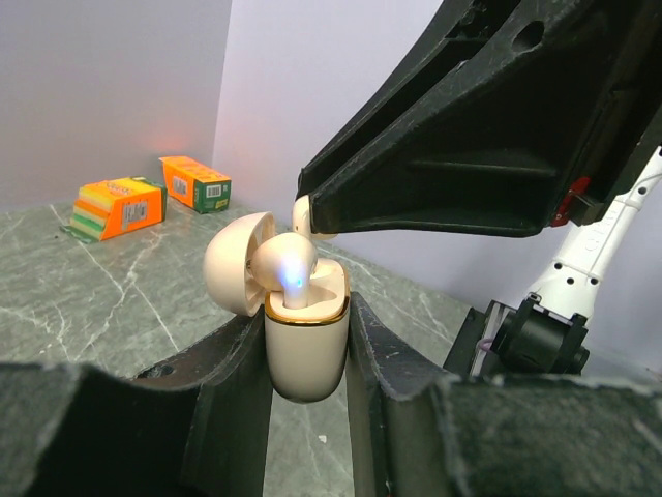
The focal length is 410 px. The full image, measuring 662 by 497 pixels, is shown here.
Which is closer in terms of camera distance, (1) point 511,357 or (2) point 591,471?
(2) point 591,471

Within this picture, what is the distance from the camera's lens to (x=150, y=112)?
0.807 m

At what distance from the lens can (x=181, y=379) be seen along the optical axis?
0.070m

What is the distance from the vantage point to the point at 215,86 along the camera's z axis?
0.909 meters

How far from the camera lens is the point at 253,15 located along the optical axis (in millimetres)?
830

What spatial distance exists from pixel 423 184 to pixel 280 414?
355 mm

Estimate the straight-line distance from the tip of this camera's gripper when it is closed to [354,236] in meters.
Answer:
0.718

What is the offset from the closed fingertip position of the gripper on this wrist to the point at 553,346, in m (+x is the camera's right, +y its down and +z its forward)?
(0.235, 0.080, 0.261)

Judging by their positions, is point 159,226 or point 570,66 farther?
point 159,226

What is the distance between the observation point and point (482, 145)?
0.402ft

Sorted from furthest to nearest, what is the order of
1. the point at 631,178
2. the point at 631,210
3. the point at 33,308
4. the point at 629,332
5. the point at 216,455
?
1. the point at 629,332
2. the point at 33,308
3. the point at 631,210
4. the point at 631,178
5. the point at 216,455

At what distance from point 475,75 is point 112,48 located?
0.779m

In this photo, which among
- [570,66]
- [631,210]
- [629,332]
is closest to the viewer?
[570,66]

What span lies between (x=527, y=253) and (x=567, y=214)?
24.90 inches

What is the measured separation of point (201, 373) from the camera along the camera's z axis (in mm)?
75

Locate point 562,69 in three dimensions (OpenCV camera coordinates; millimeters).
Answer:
(62, -48, 106)

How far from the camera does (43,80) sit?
0.631m

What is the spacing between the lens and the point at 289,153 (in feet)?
2.896

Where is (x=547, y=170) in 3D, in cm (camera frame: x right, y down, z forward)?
(6.8, -2.5, 12.5)

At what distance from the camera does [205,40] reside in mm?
837

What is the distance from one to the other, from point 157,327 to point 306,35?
0.618 meters

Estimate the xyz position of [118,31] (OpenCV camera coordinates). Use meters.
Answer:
(-0.364, -0.378, 0.690)

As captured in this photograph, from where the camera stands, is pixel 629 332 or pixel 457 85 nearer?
pixel 457 85

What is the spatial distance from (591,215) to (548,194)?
1.8 cm

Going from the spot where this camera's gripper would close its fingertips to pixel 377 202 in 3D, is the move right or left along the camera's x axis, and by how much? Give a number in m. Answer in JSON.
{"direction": "right", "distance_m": 0.021}

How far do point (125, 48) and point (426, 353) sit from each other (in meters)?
0.726

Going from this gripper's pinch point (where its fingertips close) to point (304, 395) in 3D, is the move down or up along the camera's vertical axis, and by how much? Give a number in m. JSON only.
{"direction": "down", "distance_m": 0.020}
